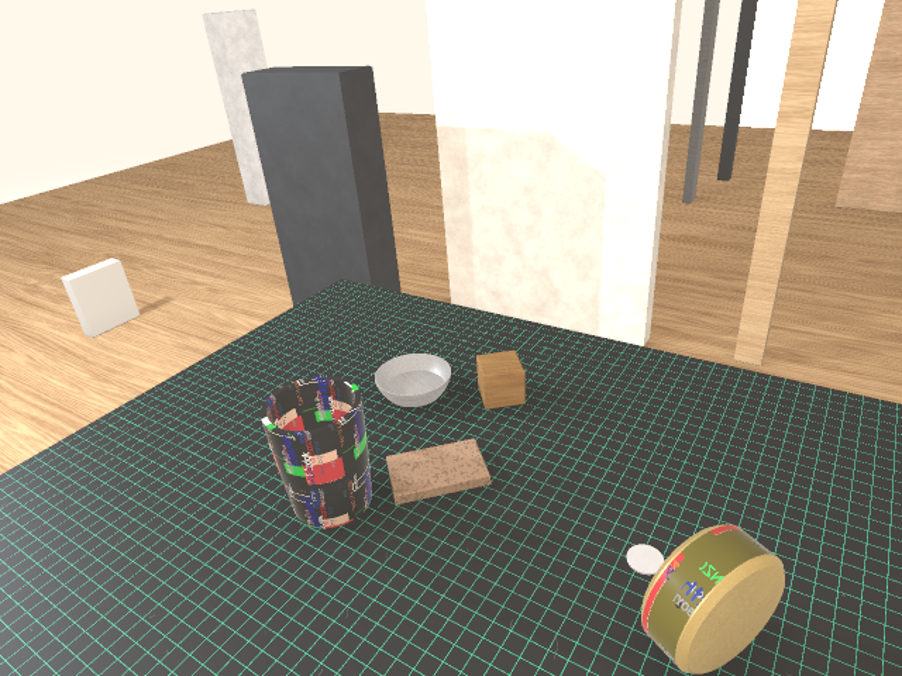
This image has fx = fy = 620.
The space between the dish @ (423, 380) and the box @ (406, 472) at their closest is 68 millimetres.
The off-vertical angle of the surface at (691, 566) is 61°.
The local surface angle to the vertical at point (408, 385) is 90°.
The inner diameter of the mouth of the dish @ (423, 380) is 77 millimetres.
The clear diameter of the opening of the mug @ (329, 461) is 67 millimetres.
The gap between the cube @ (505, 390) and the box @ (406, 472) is 55 millimetres.
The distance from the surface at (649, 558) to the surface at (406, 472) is 203 millimetres.
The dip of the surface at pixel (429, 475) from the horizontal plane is 0°.
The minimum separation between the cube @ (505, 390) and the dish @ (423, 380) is 27 millimetres.
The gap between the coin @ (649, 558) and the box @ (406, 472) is 123 millimetres.
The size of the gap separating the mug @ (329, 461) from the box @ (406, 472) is 16 millimetres.
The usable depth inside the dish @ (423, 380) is 17 millimetres.
